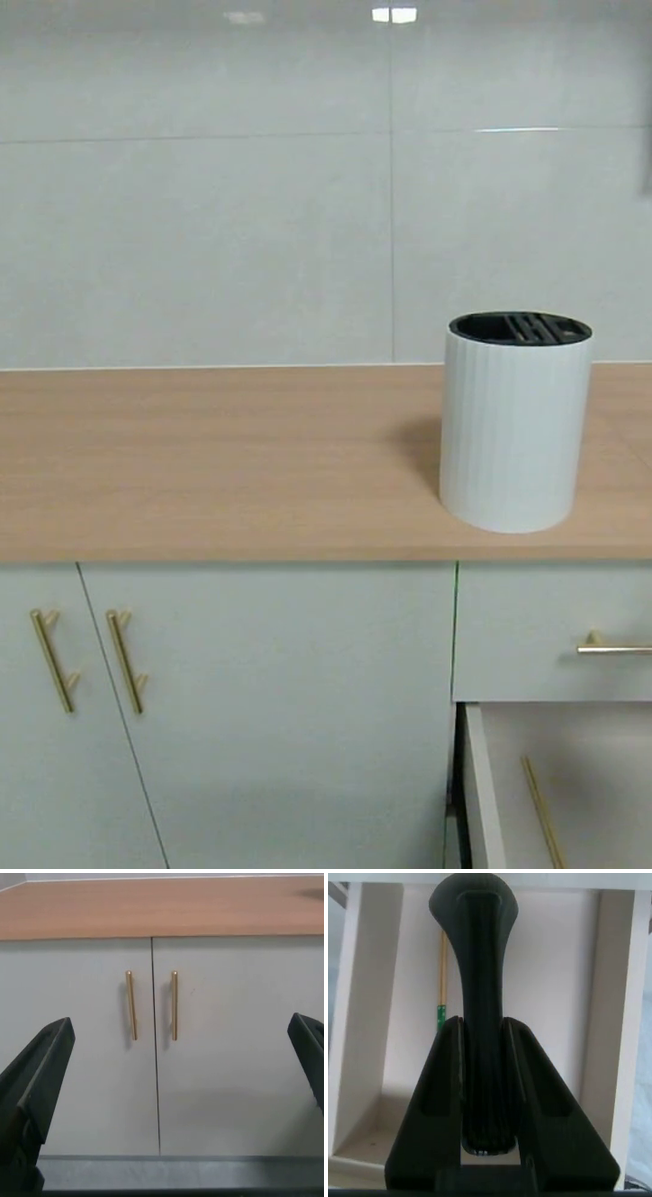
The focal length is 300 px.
the open white drawer @ (370, 1053)/the spot at pixel (353, 924) farther from lens:
open white drawer @ (370, 1053)
the spot at pixel (388, 1007) distance from viewpoint (mm):
473
farther from camera (the spot at pixel (335, 1056) vs the spot at pixel (382, 1089)):
spot at pixel (382, 1089)
straight-line distance the open white drawer @ (370, 1053) to the wooden chopstick @ (443, 976) (mm):
170
farther from viewpoint the spot at pixel (608, 1107) vs the spot at pixel (395, 1101):
spot at pixel (395, 1101)
the wooden chopstick @ (443, 976) observed depth (mm):
480
the spot at pixel (383, 1111) distance from the spot at pixel (388, 1007) (mm):
174
point-to-point distance the spot at pixel (395, 1101)–the spot at pixel (335, 1056) (mm):
144
